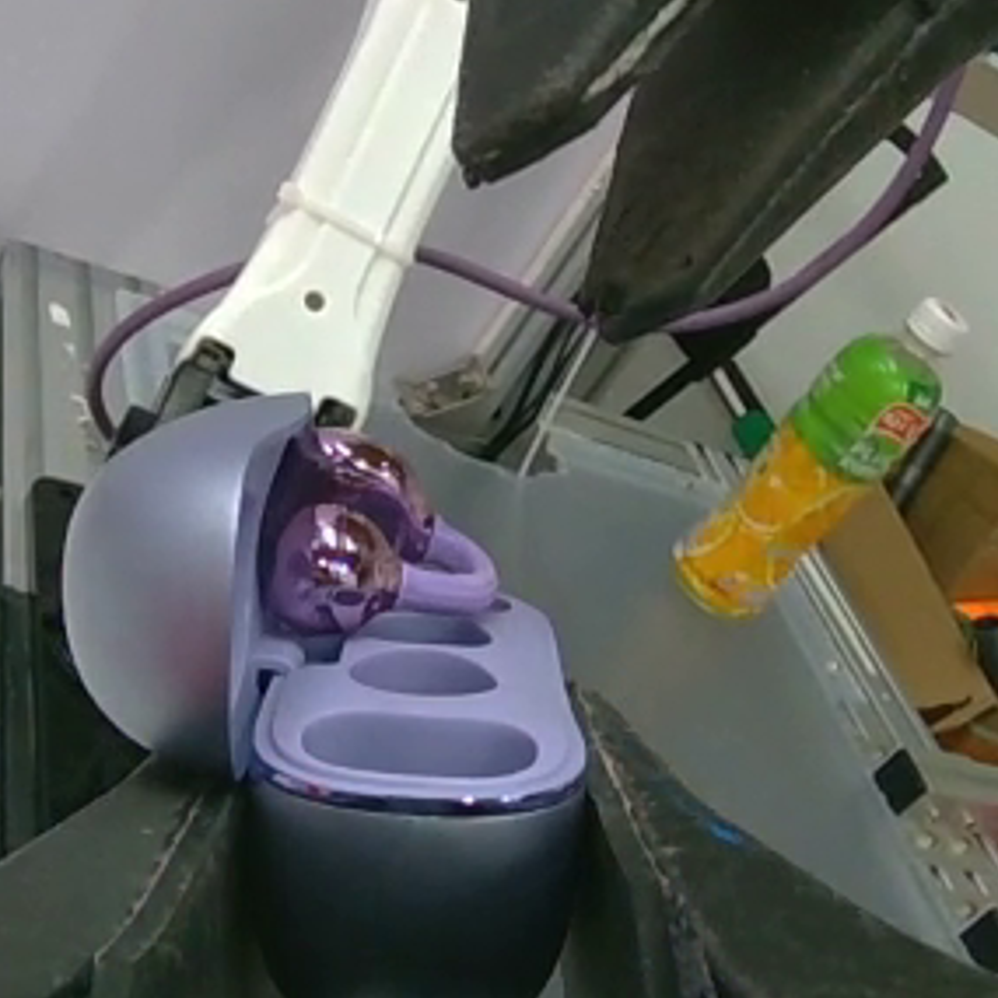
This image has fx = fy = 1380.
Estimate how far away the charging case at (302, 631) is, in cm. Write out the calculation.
Actual size ≈ 5.4 cm
Edge pixels: (169, 423), (535, 996)
Size in the image = √((535 − 169)² + (996 − 423)²) = 680 px
Distance = focal length × actual size ÷ size in the image = 1380 × 5.4 ÷ 680 = 11.0 cm
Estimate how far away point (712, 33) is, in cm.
15.1
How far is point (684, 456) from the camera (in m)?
0.978
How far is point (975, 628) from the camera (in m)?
2.048
